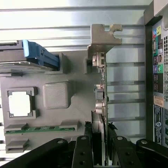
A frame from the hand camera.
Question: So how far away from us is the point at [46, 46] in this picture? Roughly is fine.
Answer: Around 12 inches.

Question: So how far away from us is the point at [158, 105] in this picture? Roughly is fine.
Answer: Around 10 inches.

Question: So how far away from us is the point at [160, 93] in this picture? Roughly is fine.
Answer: Around 10 inches.

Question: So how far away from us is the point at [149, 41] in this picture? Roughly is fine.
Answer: Around 10 inches.

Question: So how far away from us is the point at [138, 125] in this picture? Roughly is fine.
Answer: Around 12 inches.

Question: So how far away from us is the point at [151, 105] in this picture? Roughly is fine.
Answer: Around 11 inches.

